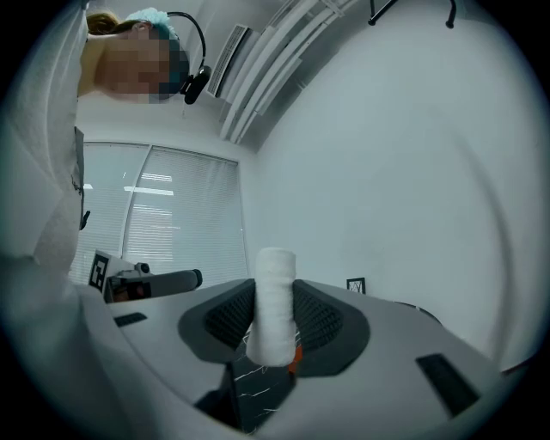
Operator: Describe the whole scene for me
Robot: It's a fisheye view from a gripper, with dark textured fingertips closed around a white roll. A person with a blurred face, a light blue hair cover and a head-mounted device is at the upper left. Behind them are windows with blinds and plain pale walls.
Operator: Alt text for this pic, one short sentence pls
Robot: A fisheye wrist-camera view of a gripper in a pale room, with a person in a hair cover off to one side.
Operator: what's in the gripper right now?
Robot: a white roll
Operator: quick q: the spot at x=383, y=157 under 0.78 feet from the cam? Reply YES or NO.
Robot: NO
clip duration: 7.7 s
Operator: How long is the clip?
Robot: The clip is 7.7 s long.
